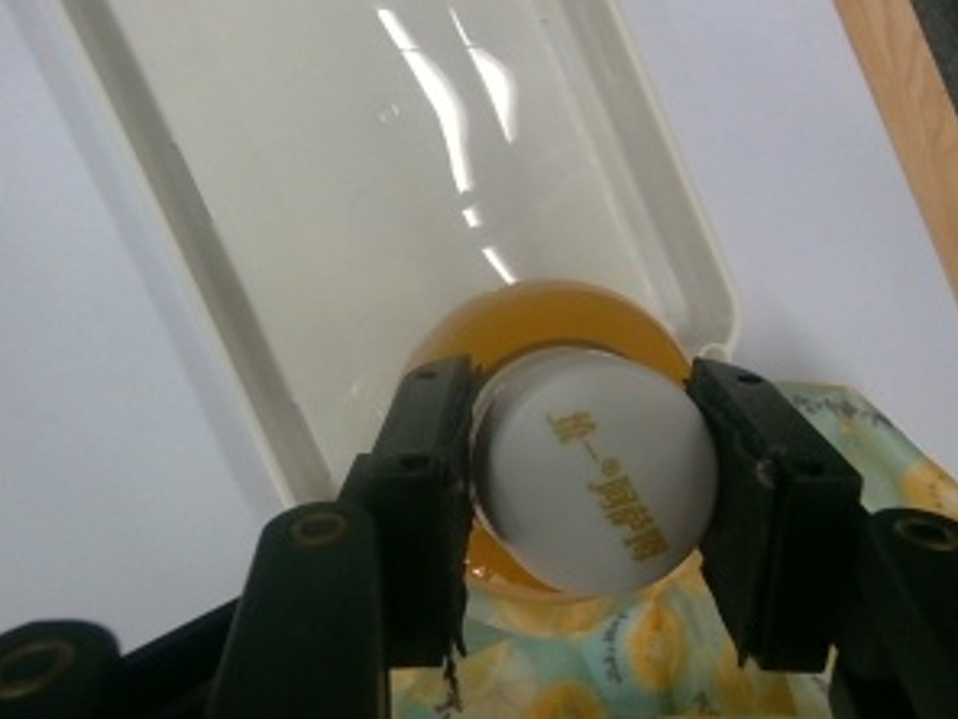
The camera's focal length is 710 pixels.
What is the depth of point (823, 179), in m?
0.36
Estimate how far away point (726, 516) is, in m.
0.09
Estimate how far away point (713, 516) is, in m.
0.09
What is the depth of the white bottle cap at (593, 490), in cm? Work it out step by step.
Actual size ~ 3.0 cm
Edge pixels: (593, 351), (593, 594)
Apparent size = 594 - 351 = 243 px
Depth = focal length * actual size / apparent size = 710 * 3.0 / 243 = 8.8 cm
